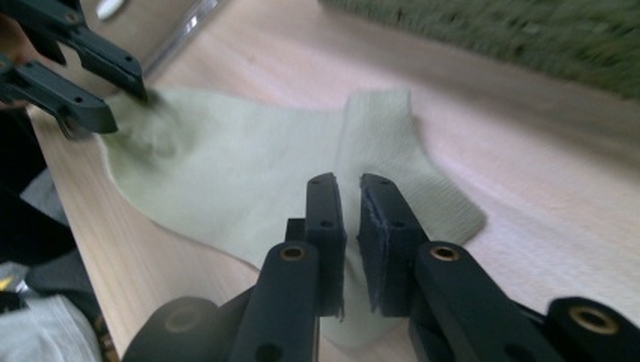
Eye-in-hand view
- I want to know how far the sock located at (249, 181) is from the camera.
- About 0.158 m
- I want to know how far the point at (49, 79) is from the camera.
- About 0.149 m
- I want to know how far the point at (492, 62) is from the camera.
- About 0.132 m
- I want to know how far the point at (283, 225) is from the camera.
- About 0.138 m
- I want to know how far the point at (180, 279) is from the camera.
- About 0.151 m
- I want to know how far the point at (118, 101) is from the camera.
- About 0.203 m
